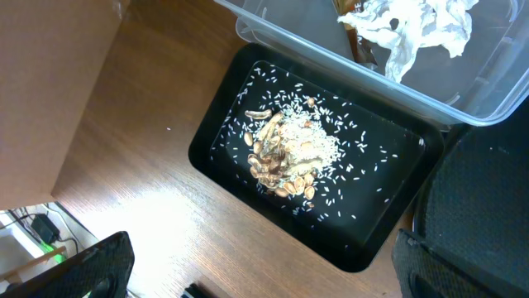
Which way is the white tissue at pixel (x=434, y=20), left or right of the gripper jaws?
Right.
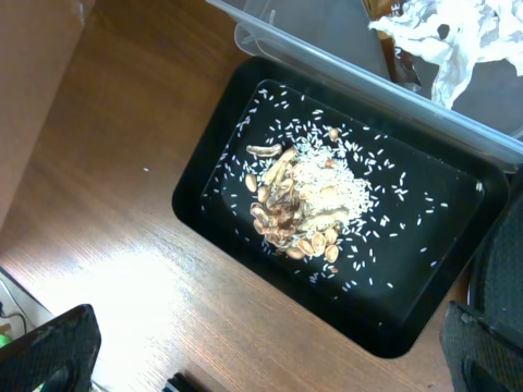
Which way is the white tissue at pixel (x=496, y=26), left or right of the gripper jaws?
Right.
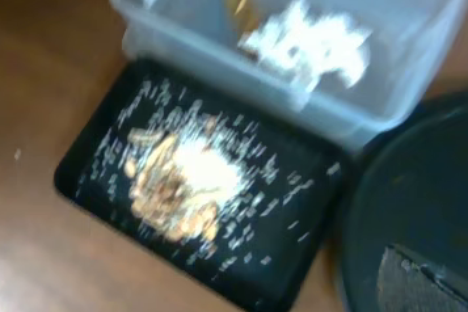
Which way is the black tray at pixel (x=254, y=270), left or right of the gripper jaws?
Right.
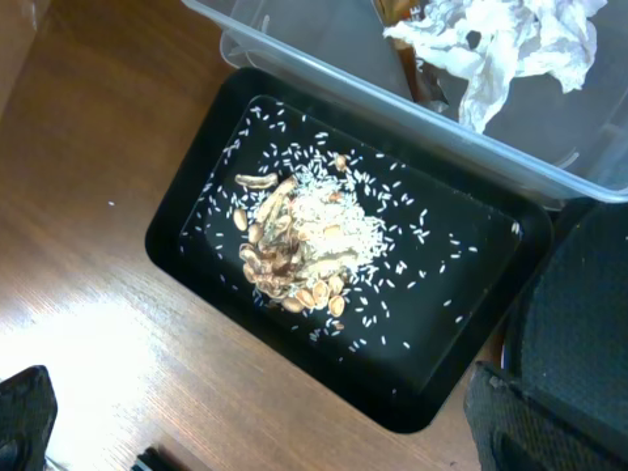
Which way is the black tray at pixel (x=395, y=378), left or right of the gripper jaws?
Right.
